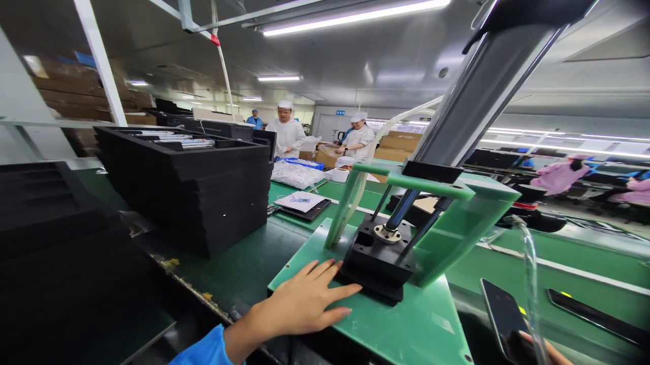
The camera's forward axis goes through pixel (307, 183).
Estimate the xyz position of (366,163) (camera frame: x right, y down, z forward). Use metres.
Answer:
(0.106, -0.048, 0.285)

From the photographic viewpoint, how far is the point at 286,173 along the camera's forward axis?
3.320 feet

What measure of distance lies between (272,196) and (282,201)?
9.9 cm

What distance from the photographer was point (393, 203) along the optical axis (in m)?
0.836

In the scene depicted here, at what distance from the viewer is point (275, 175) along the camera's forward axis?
101.8 cm

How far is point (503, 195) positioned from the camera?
20.6 cm

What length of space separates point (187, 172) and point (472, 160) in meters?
7.438

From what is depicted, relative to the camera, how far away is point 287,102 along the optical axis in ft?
5.307

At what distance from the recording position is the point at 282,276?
29.8 centimetres

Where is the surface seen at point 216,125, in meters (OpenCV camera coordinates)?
(-0.589, -0.491, 1.020)

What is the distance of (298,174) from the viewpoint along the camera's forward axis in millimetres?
1005

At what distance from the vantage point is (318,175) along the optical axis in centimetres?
109.9

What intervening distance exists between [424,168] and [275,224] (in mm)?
539

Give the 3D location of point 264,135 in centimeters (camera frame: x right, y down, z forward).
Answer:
(-32.5, -47.2, 117.9)

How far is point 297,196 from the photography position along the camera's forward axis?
0.811 metres
